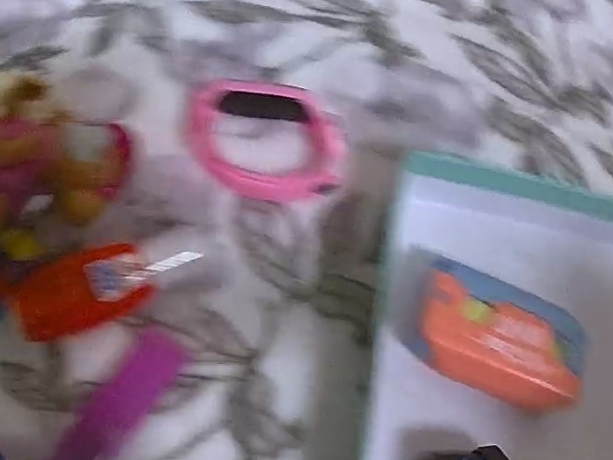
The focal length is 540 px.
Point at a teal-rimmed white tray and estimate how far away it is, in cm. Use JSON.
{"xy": [606, 203], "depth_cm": 18.3}
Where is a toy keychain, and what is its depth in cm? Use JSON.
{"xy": [16, 179], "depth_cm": 16.9}
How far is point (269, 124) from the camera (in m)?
0.227
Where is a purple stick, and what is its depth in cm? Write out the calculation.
Location: (113, 439)
Edge pixels: (82, 408), (128, 442)
Apparent size = sqrt((128 - 82)^2 + (442 - 408)^2) = 57 px
Real size: about 2.0 cm
Depth = focal length * real size / apparent size = 540 * 2.0 / 57 = 18.9 cm
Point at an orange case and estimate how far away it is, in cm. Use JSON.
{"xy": [505, 351], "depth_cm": 16.9}
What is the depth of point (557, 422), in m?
0.180
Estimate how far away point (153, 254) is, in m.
0.191
